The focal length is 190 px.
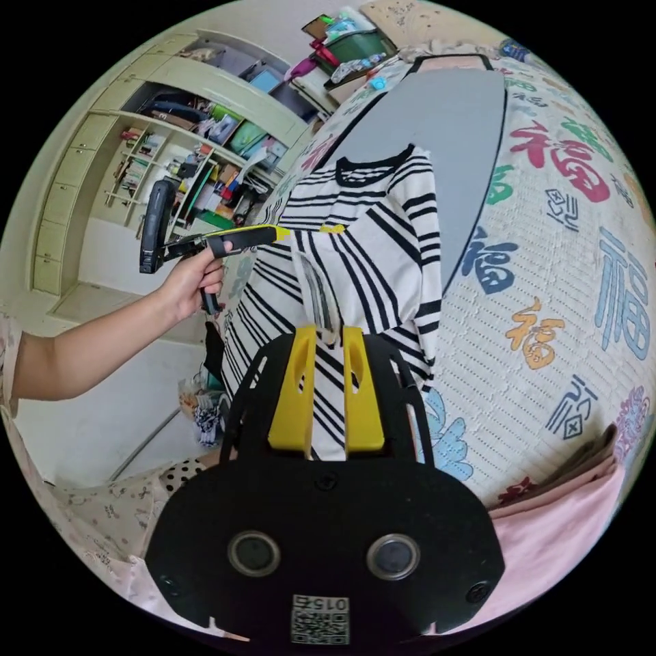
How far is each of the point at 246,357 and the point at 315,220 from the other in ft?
1.553

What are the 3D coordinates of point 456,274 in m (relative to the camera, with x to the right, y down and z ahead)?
(0.193, -0.093, 0.248)

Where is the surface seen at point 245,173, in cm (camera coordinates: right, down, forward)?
(-101.4, -197.8, 175.3)

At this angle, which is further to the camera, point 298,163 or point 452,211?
point 298,163

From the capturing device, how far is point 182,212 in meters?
2.015

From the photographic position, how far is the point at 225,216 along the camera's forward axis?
2.638m

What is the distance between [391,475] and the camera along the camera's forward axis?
0.150 ft

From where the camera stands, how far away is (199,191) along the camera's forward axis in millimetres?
1981

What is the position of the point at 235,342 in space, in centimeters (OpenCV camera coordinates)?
(-35.6, 2.7, 69.2)

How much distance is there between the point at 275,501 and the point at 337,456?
12.96 inches

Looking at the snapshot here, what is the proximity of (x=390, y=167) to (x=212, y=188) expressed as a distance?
10.956 feet

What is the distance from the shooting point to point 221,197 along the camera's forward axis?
2.382m

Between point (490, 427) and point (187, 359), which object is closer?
point (490, 427)

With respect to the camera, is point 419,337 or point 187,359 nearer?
point 419,337

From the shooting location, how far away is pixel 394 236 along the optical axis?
1.007ft

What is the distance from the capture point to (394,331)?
0.296 m

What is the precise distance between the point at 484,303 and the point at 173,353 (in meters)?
3.293

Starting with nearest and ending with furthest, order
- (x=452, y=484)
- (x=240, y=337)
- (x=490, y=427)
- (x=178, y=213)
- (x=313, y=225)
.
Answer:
(x=452, y=484), (x=490, y=427), (x=313, y=225), (x=240, y=337), (x=178, y=213)

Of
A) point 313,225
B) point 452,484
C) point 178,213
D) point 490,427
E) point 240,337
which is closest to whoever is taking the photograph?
point 452,484

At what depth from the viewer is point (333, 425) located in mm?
338

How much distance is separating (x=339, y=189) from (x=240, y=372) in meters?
0.653

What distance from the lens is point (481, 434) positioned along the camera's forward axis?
0.193 m

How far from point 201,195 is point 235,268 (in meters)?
2.690
